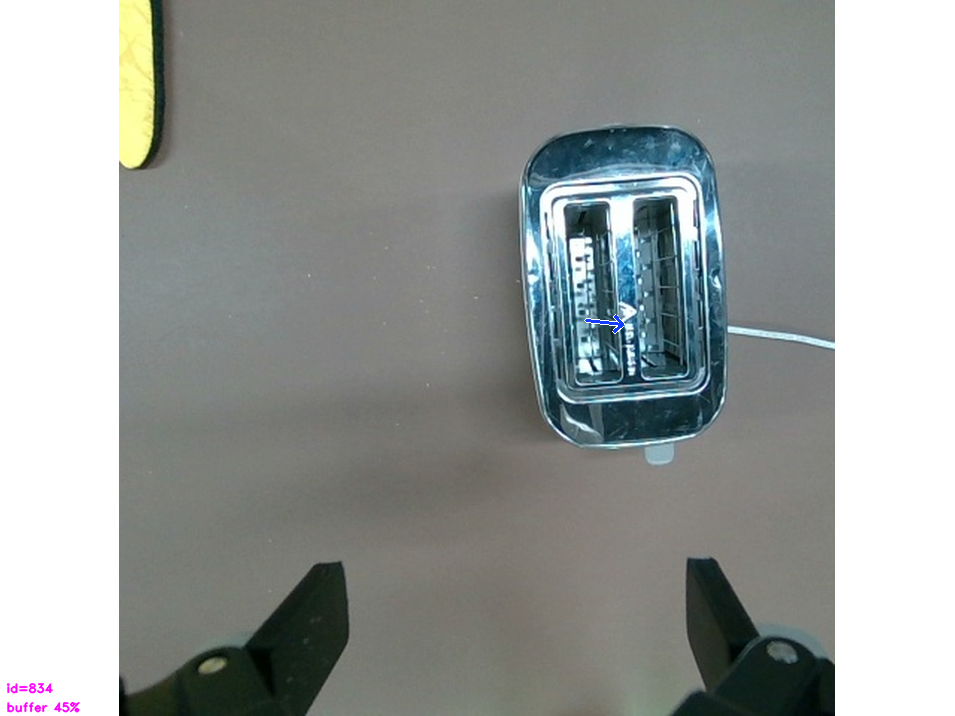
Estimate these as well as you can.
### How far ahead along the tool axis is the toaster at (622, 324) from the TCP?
Around 296 mm.

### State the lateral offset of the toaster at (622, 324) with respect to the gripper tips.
Right 66 mm.

